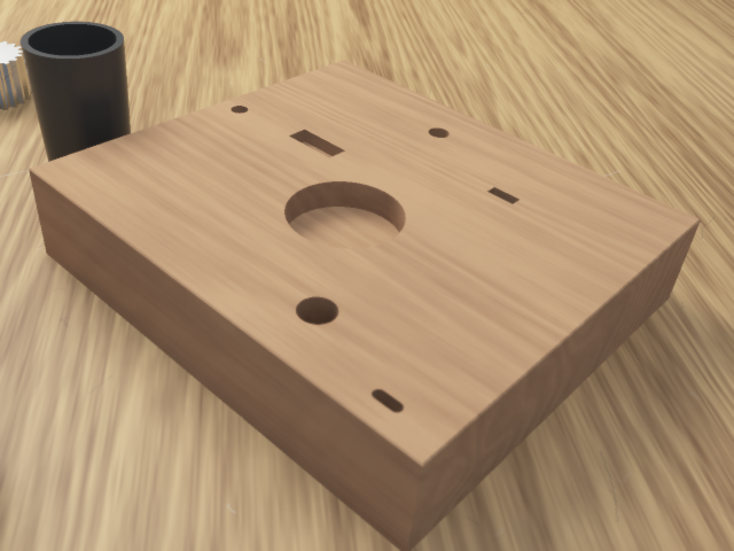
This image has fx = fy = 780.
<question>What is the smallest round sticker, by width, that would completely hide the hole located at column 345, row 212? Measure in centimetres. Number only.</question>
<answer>4.3</answer>
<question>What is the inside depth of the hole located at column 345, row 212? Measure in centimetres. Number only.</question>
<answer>1.1</answer>
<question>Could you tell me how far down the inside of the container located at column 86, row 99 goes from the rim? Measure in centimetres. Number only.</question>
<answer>6.4</answer>
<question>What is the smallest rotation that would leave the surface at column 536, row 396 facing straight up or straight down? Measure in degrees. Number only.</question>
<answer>90</answer>
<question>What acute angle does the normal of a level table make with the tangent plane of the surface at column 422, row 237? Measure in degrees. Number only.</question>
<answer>90</answer>
